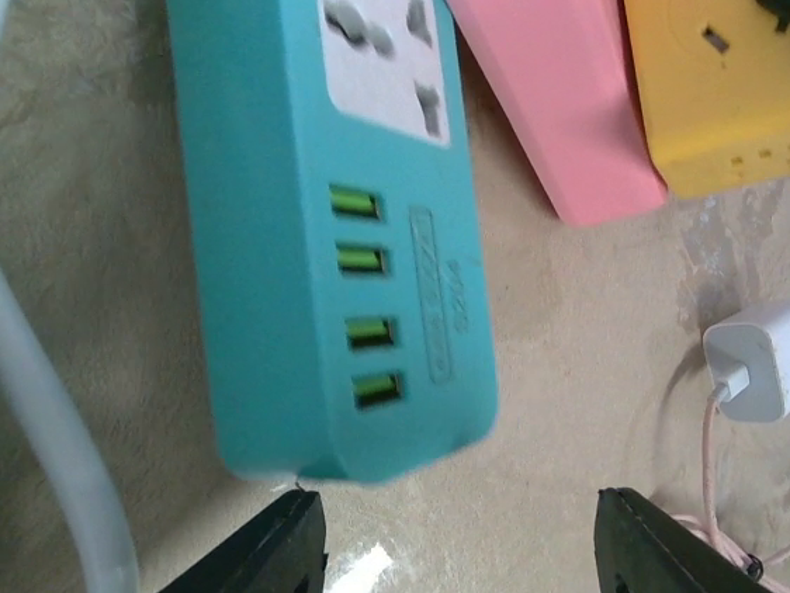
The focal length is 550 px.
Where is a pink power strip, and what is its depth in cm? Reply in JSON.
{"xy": [548, 42], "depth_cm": 12.1}
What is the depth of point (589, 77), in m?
0.127
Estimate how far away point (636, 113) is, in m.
0.133
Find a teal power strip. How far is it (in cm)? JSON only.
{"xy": [347, 340], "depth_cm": 8.3}
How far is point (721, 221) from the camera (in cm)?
24.4
